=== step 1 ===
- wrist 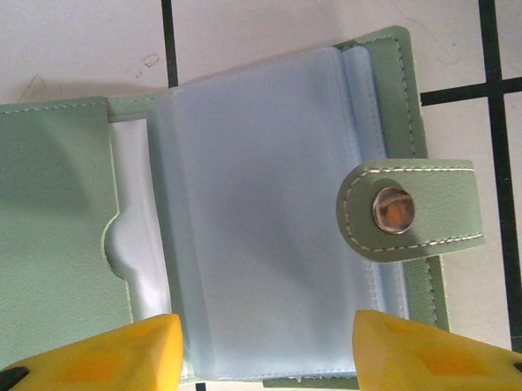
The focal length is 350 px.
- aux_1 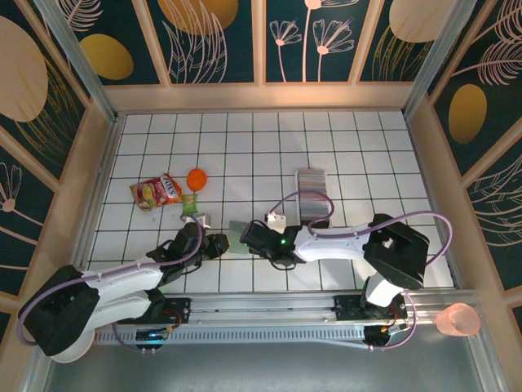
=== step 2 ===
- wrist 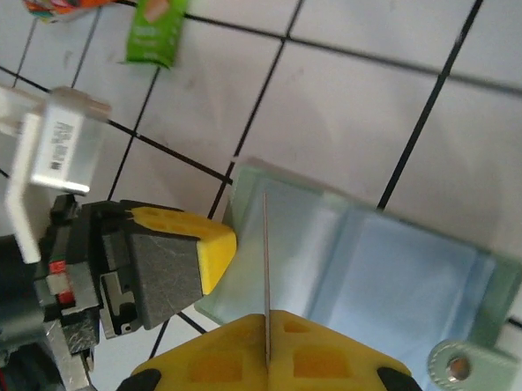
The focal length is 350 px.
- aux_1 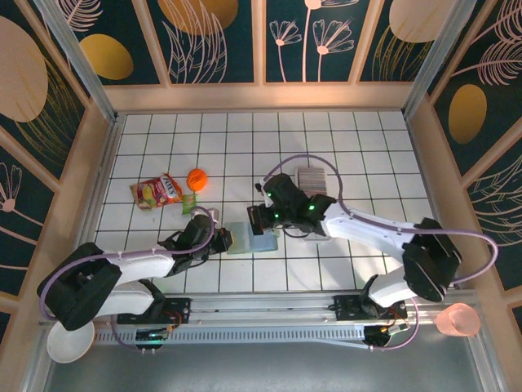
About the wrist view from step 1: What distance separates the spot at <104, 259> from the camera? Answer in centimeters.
11.9 centimeters
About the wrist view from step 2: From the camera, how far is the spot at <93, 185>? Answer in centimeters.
29.9 centimeters
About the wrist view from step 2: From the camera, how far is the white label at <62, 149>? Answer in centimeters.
14.4 centimeters
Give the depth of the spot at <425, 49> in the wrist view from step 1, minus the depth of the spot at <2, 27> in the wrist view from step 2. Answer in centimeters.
-29.6 centimeters
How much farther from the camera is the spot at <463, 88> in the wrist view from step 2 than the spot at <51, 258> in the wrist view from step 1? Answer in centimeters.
5.8 centimeters
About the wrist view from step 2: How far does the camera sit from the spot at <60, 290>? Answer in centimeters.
14.1 centimeters
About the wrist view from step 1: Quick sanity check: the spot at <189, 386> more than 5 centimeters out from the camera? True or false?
true
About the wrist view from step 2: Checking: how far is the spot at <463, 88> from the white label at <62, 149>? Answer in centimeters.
19.2 centimeters
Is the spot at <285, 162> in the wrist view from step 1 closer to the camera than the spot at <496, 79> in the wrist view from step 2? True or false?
true
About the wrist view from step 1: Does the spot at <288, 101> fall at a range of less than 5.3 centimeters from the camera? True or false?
false
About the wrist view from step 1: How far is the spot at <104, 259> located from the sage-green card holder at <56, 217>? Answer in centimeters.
2.3 centimeters
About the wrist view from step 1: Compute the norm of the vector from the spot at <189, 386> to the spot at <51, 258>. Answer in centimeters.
6.7 centimeters
